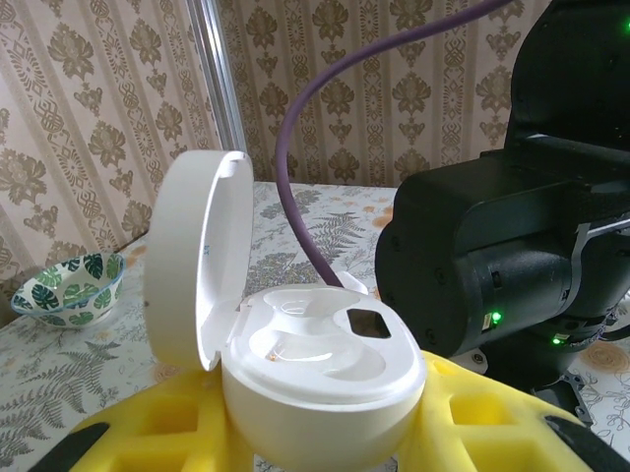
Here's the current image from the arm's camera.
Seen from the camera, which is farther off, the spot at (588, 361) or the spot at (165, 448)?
spot at (588, 361)
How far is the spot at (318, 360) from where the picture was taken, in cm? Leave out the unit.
7.0
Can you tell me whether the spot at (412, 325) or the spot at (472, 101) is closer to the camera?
spot at (412, 325)
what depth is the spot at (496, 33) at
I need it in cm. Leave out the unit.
58.2
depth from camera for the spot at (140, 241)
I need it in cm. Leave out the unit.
64.7
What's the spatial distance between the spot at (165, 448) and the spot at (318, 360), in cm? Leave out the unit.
2.8
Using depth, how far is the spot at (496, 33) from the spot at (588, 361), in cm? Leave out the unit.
49.1
